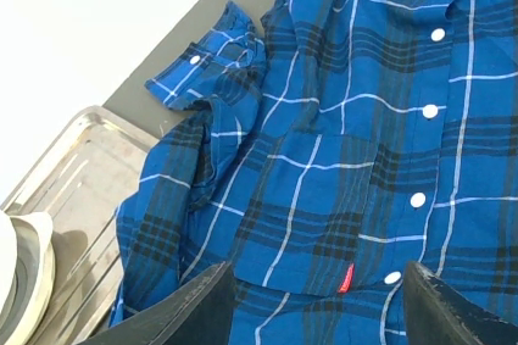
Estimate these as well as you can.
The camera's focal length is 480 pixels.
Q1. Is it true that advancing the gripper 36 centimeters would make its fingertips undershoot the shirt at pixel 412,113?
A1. No.

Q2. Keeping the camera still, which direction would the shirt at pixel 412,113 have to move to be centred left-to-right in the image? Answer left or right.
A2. left

